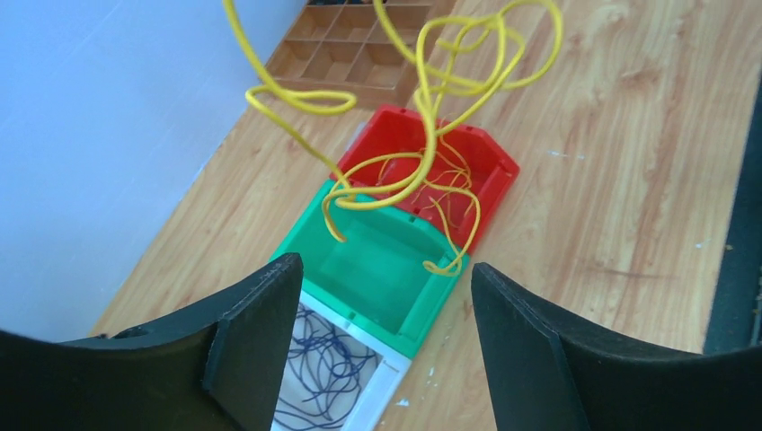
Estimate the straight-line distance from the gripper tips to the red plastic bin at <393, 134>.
~37.6 centimetres
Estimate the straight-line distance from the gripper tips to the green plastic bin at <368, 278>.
~32.1 centimetres
